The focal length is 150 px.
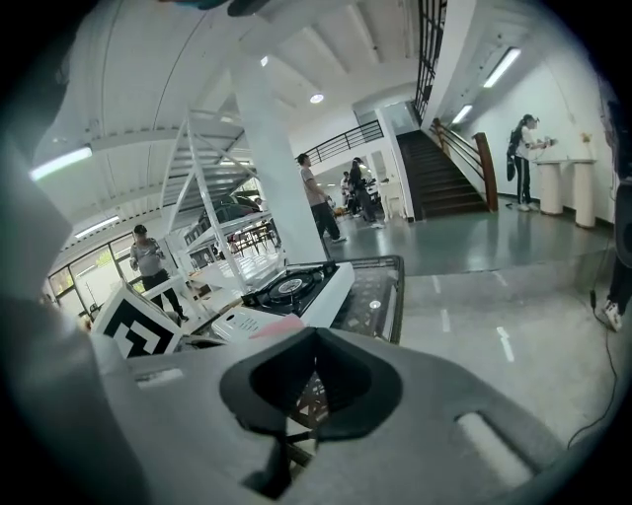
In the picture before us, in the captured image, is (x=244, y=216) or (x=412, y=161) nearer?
(x=244, y=216)

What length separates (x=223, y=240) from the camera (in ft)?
2.732

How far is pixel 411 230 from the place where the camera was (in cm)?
202.2

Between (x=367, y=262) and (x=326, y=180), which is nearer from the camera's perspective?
(x=367, y=262)

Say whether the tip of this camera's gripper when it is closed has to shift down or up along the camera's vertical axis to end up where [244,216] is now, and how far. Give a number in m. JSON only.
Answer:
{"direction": "up", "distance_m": 0.344}

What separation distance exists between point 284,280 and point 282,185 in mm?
836

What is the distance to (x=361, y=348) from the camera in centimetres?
7.1

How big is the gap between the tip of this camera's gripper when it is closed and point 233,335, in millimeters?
241

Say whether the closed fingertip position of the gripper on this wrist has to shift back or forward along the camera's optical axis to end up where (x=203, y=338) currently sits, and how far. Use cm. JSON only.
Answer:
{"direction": "forward", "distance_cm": 5.5}

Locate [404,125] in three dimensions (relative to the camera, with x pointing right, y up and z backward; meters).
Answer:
(3.156, 4.737, -3.999)

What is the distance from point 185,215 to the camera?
1397mm

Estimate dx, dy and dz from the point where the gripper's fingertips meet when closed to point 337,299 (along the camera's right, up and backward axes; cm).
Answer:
(5.1, -5.4, -23.5)

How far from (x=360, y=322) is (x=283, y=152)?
1234 mm

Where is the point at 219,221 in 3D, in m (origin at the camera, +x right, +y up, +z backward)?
(-0.803, 0.267, -1.067)

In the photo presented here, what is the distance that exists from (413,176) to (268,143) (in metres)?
2.282

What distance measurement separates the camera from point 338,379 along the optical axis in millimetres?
77

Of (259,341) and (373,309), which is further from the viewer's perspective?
(373,309)

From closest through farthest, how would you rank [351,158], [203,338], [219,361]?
1. [219,361]
2. [203,338]
3. [351,158]

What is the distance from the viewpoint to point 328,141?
517.9cm

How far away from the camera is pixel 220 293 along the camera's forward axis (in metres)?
2.390

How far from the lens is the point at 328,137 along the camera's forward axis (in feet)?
17.033

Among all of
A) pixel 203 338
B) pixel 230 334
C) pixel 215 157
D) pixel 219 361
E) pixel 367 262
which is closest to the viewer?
pixel 219 361

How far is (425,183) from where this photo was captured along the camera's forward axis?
2542 mm

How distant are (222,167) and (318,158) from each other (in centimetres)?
599.5

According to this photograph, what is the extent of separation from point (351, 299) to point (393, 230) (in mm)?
2269

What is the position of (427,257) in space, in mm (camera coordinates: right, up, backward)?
(1034, -35, -1237)

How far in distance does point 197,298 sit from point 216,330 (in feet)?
9.298
